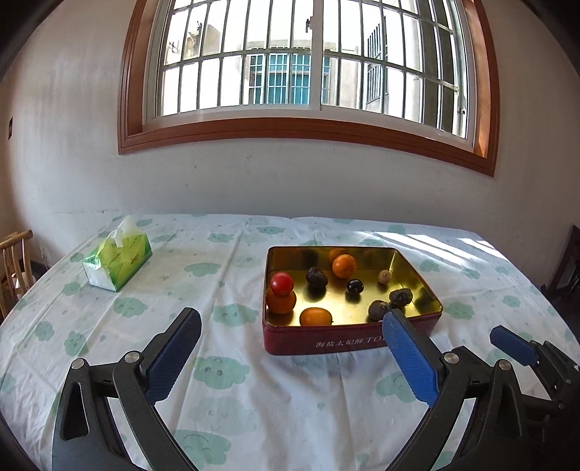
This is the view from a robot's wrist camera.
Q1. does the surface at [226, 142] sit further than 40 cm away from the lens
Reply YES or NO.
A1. YES

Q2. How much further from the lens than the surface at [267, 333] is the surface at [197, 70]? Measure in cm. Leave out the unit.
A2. 46.5

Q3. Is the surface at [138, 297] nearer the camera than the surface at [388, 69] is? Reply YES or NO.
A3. YES

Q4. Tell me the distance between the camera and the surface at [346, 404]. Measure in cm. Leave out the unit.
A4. 18.2

